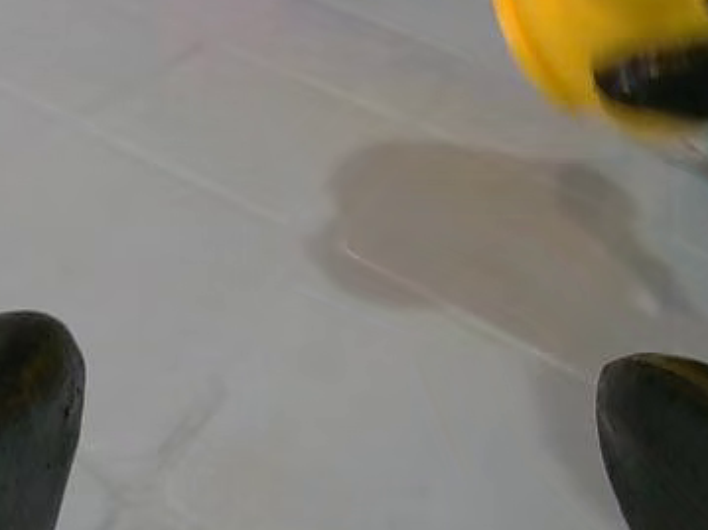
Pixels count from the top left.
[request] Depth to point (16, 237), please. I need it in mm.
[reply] ~234 mm.
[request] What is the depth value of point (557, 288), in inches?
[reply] ~10.9 in.
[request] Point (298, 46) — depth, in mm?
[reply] ~405 mm.
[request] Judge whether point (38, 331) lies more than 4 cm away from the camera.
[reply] Yes.
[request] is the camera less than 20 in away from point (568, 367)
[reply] Yes.
